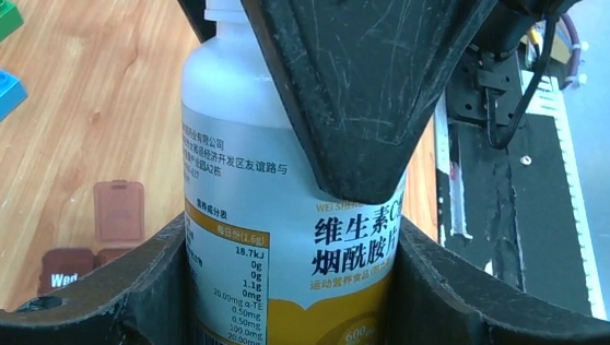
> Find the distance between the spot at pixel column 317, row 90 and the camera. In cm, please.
Looks like 6.7 cm.
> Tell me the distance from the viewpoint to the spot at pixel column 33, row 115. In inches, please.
The depth is 12.8 in.
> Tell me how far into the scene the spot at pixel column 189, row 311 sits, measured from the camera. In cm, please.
I'd say 11.1 cm.
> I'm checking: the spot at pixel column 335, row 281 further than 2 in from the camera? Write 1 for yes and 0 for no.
1
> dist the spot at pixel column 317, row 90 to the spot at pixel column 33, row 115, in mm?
Around 325 mm, point to point.
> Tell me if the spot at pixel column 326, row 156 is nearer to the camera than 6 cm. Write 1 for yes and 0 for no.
0
